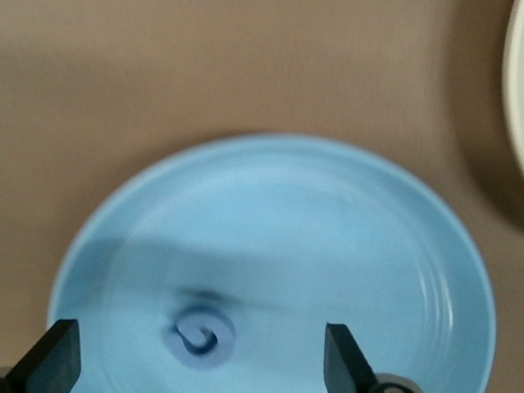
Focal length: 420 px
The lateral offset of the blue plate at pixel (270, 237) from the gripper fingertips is 29 millimetres to the right.
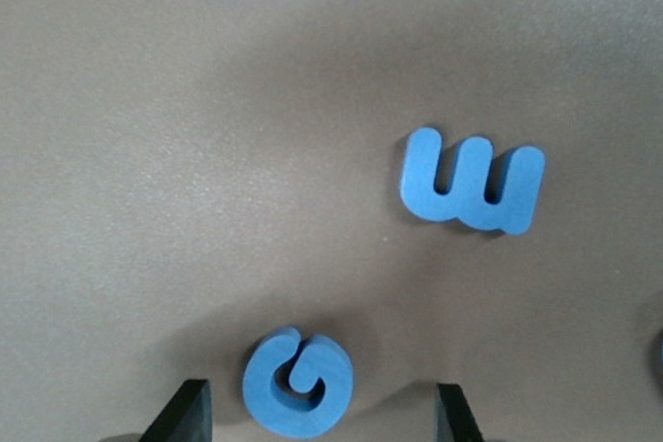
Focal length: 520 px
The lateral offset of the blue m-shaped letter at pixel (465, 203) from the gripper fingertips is 40 millimetres to the right.
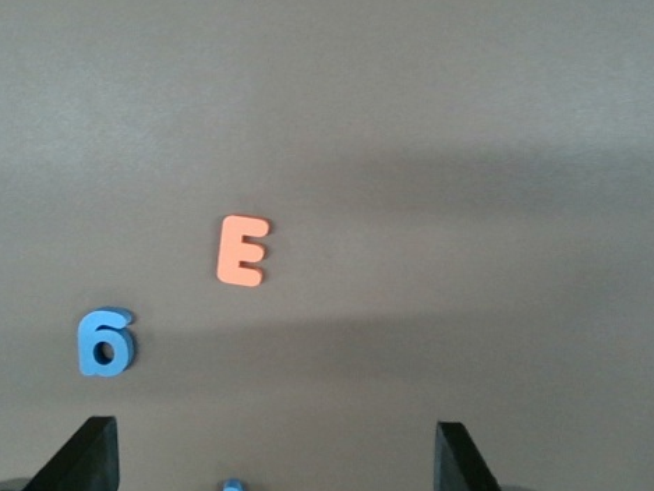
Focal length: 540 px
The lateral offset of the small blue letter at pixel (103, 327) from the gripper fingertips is 88 millimetres to the left.
